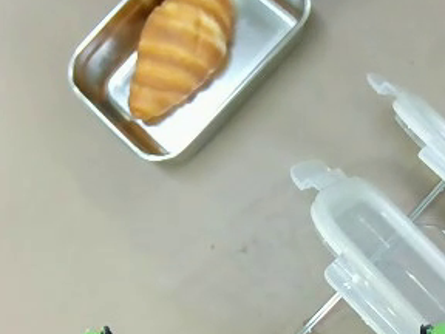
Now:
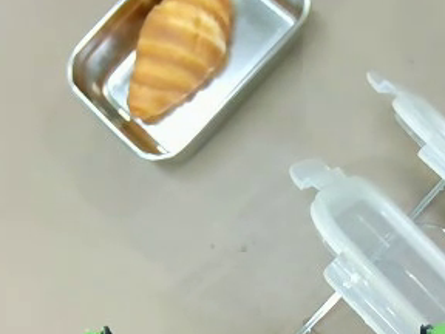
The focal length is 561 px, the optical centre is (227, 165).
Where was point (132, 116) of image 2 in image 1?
[132, 117]
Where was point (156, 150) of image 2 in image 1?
[157, 151]
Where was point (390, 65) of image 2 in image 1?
[390, 67]
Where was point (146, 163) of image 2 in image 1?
[147, 163]
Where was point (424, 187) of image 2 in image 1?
[424, 188]
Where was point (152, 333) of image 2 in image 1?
[152, 333]
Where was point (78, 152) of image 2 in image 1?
[79, 152]
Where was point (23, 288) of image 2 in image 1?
[24, 288]
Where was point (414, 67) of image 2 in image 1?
[415, 68]
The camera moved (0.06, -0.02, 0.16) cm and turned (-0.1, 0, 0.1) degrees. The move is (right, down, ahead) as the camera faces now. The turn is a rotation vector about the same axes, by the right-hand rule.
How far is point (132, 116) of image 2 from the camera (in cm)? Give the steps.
Same point in image 1: (132, 117)
Lens distortion: small
With the camera's turn undone = (132, 117) rotated by (0.1, 0, -0.1) degrees = (132, 116)
Disparity in x = 132 - 132 = 0 px, too small to triangulate
Depth ≈ 47.5 cm
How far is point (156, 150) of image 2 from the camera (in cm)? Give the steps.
Same point in image 1: (157, 151)
Lens distortion: small
With the camera's turn undone = (157, 151) rotated by (0.1, 0, -0.1) degrees = (157, 150)
Disparity in x = 157 - 156 = 1 px, too small to triangulate
Depth ≈ 46.7 cm
